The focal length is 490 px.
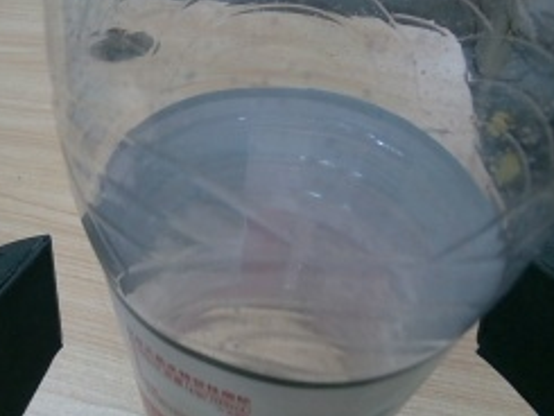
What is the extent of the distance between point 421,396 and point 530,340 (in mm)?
117

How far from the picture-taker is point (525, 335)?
3.50 inches

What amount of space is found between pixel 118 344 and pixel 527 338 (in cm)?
15.6

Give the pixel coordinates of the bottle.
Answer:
[290, 182]

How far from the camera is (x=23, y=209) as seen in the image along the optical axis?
240mm

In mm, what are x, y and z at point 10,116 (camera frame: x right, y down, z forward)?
(-164, -57, 288)

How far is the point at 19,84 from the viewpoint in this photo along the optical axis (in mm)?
312

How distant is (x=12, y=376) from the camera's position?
0.239ft

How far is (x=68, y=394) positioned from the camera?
17.9 cm

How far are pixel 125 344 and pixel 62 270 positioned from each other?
5.1 cm

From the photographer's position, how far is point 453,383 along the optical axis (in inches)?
7.79

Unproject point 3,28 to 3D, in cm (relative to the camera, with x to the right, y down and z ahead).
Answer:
(-20.9, -13.8, 35.9)

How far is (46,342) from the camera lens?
3.37 inches

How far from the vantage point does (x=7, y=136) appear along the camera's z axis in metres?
0.276

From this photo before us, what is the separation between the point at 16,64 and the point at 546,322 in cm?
35.2
